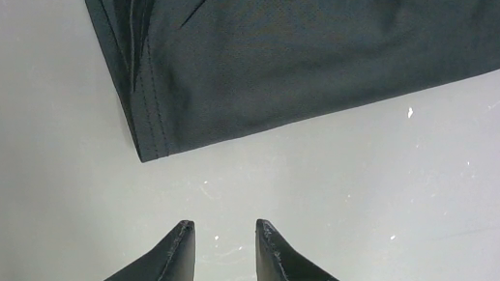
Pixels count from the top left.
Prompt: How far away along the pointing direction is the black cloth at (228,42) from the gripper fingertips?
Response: 10.2 centimeters

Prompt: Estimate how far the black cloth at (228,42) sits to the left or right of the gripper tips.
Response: right: 0.2 centimeters

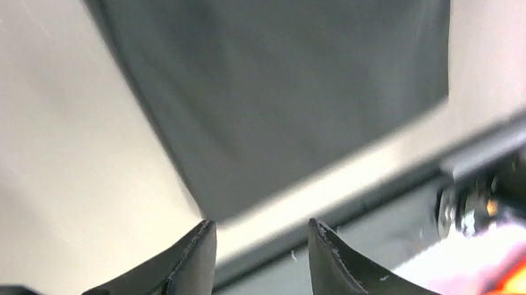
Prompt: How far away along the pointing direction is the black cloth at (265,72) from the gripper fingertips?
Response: 12.5 centimeters

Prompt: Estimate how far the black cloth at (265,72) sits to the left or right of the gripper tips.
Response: right: 0.2 centimeters

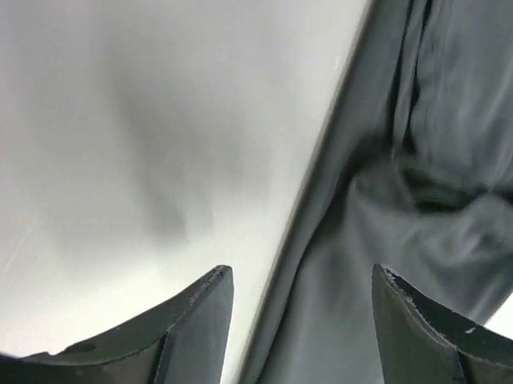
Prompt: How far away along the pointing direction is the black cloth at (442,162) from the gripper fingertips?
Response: 8.0 centimeters

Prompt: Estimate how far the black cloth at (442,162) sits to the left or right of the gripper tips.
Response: right: 7.5 centimeters

